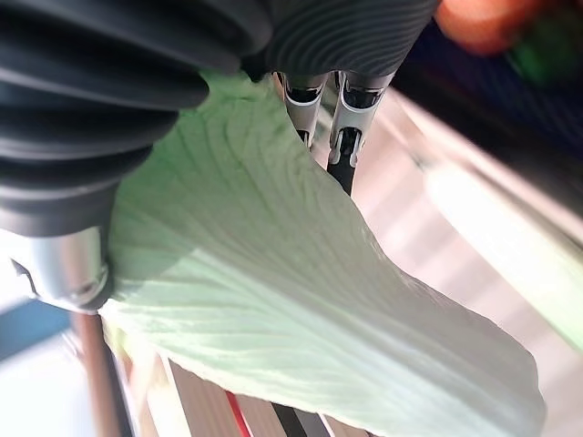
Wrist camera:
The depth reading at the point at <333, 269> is 10.7 cm.
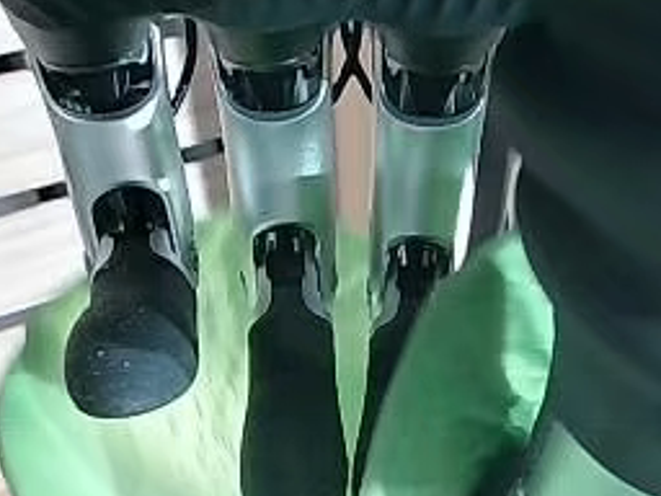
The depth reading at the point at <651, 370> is 6.4 cm.
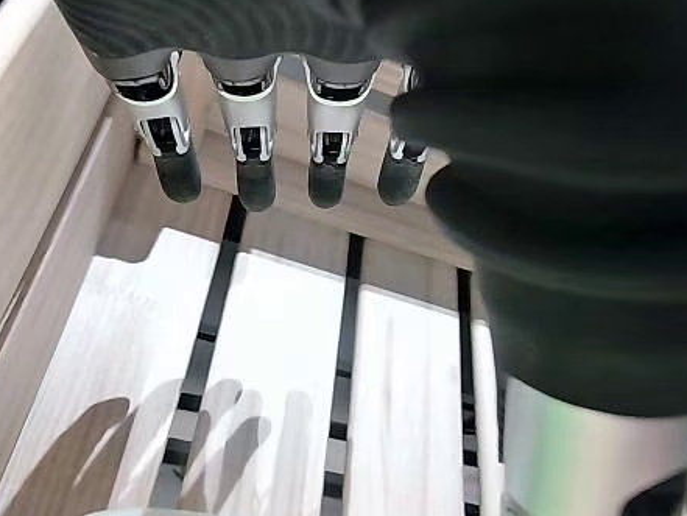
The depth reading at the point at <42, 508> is 17.8 cm.
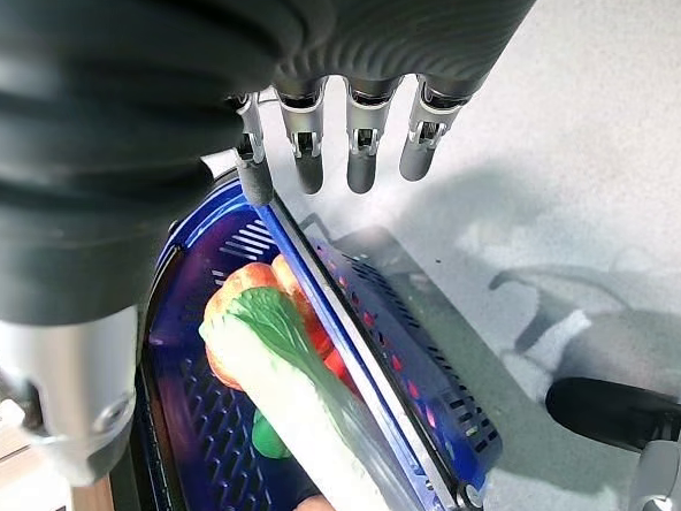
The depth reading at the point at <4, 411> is 5.9 cm.
